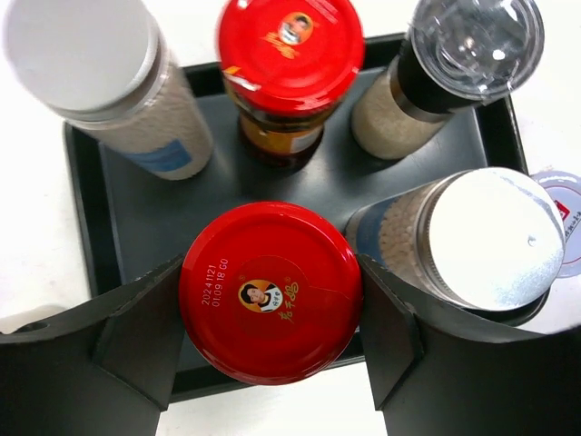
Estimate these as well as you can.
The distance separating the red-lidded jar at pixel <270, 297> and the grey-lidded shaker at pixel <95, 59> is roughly 11.2 cm.
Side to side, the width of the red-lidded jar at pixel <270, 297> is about 6.5 cm.
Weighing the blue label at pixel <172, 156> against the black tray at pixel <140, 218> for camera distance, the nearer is the blue label.
